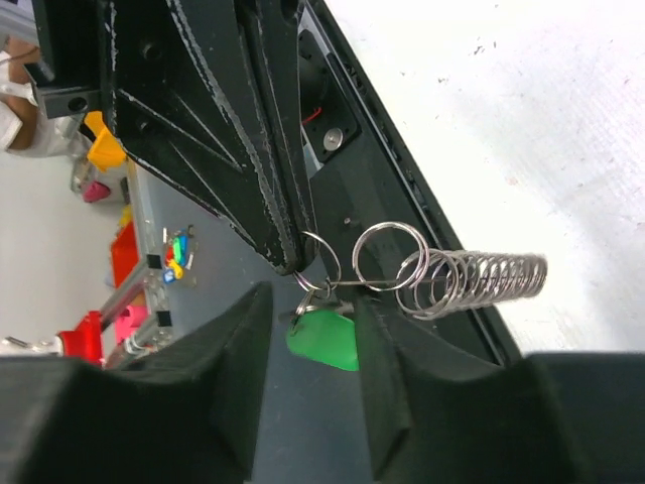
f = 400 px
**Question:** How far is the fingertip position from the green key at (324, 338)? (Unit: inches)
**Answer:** 0.8

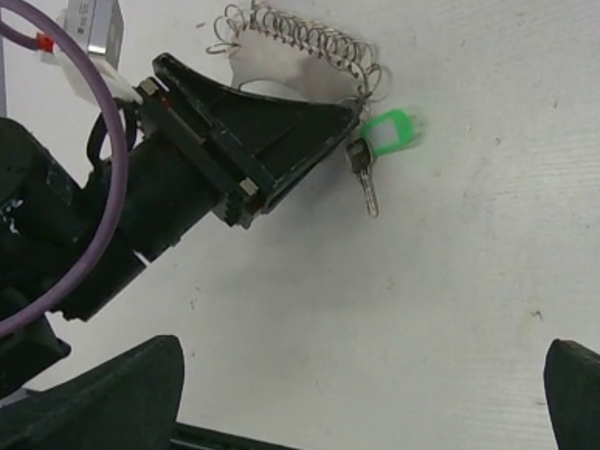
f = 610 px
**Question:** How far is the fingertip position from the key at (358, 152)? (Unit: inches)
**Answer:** 10.8

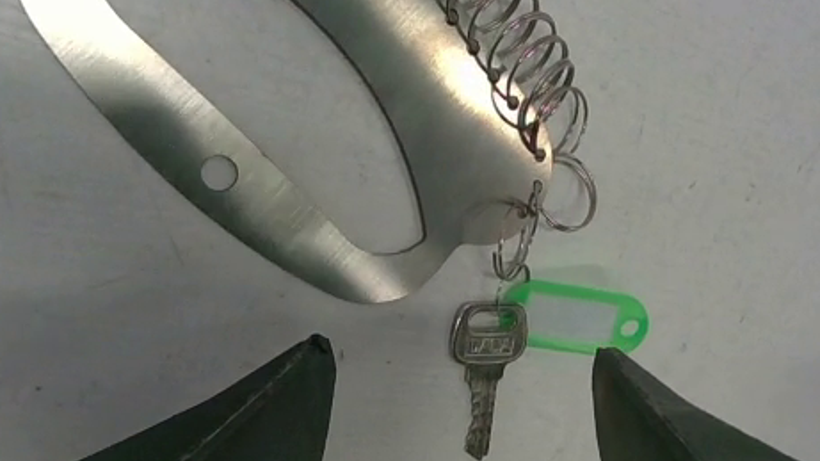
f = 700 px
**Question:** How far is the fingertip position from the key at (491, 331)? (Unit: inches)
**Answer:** 2.7

